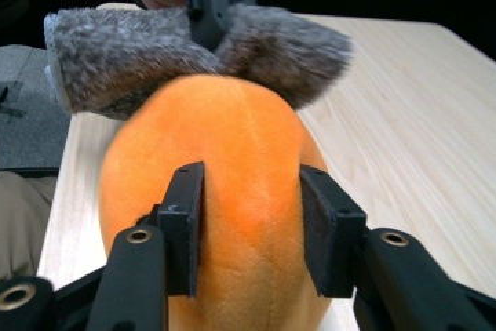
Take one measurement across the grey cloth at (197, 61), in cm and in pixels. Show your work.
Real span ≈ 14.1 cm
Edges: (48, 65), (348, 57)
Apparent span = √((348 - 48)² + (65 - 57)²) = 300 px
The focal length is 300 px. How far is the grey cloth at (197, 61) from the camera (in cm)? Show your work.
Depth = focal length · real span / apparent span = 300 · 14.1 / 300 = 14.1 cm
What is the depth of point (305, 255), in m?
0.085
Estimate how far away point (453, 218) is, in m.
0.245
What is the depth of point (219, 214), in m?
0.087
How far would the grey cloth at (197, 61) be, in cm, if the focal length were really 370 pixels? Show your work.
Depth = focal length · real span / apparent span = 370 · 14.1 / 300 = 17.4 cm
